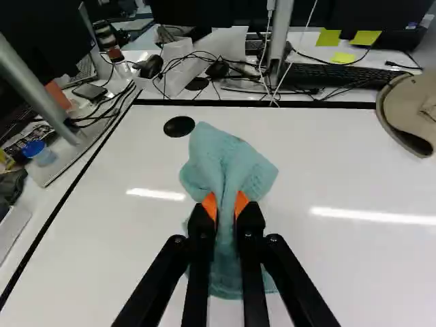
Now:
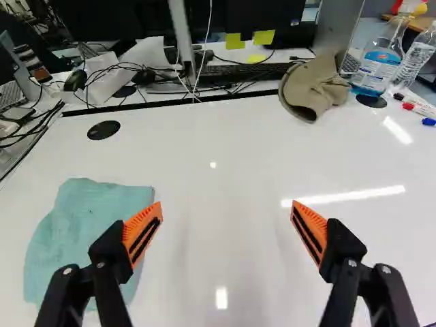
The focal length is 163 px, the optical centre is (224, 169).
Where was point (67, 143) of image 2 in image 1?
[144, 135]
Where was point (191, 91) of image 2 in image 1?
[270, 93]
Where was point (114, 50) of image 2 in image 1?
[190, 35]
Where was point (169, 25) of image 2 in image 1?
[261, 15]
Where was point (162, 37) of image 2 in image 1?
[247, 27]
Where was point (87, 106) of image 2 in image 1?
[163, 97]
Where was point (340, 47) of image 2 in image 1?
out of view
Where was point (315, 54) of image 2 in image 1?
[416, 62]
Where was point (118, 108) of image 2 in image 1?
[194, 103]
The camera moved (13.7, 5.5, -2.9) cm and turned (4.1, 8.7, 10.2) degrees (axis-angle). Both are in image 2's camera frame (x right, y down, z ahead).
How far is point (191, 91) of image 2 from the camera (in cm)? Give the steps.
Match in image 1: (270, 93)
Lens distortion: small
Corrected for the turn = (270, 93) rotated by (-4.1, -8.7, -10.2) degrees = (231, 104)
Shift in x = 231 - 191 = 40 px
Pixels from centre = 231 - 224 = 7 px
Depth = (focal length * move right - pixels from centre * move ahead) / shift = (163 * 13.7 - 7 * (-2.9)) / 40 = (2233.1 - (-20.3)) / 40 = 2253.4 / 40 = 56.3 cm
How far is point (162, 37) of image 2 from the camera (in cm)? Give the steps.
Match in image 1: (247, 27)
Lens distortion: small
Corrected for the turn = (247, 27) rotated by (-4.1, -8.7, -10.2) degrees = (199, 47)
Shift in x = 199 - 162 = 37 px
Pixels from centre = 199 - 224 = -25 px
Depth = (focal length * move right - pixels from centre * move ahead) / shift = (163 * 13.7 - (-25) * (-2.9)) / 37 = (2233.1 - 72.5) / 37 = 2160.6 / 37 = 58.4 cm
